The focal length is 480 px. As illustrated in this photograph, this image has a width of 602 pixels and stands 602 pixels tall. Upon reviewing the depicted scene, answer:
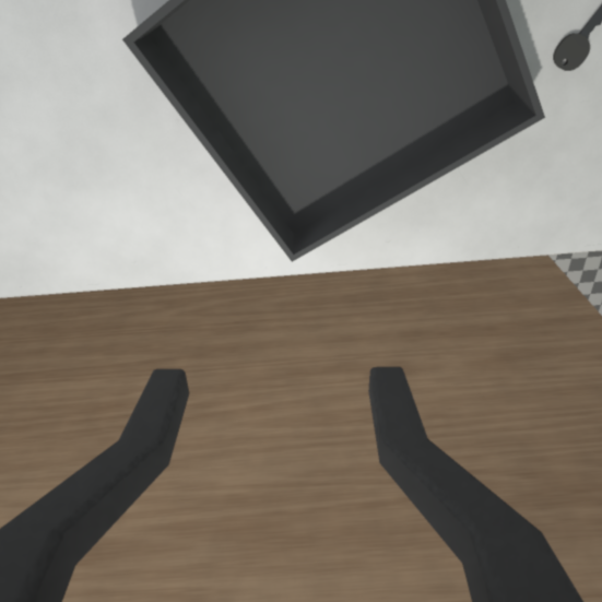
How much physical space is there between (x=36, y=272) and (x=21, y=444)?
45.4 centimetres

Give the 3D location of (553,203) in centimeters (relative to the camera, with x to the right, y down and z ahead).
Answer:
(20.5, -7.9, 39.4)

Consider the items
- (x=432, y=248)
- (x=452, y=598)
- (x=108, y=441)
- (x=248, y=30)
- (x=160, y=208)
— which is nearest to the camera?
(x=248, y=30)

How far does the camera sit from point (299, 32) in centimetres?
31.7

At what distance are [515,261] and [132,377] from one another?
32.24 inches

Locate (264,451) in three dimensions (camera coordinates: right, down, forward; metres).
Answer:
(-0.052, 0.217, 0.698)

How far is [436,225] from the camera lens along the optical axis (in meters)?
0.403

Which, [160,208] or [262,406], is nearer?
[160,208]

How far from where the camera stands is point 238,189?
34.0 cm

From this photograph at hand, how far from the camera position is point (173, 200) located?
38.5 centimetres

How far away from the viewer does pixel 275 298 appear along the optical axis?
3.322ft

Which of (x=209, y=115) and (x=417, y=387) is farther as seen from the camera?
(x=417, y=387)

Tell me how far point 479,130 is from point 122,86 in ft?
0.828

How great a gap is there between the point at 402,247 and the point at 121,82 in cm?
24.9

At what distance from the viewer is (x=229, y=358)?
2.851ft

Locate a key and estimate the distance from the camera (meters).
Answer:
(578, 43), 0.323 meters

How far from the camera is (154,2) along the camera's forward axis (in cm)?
30.8

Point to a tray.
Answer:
[338, 95]

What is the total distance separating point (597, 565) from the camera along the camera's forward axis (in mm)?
537
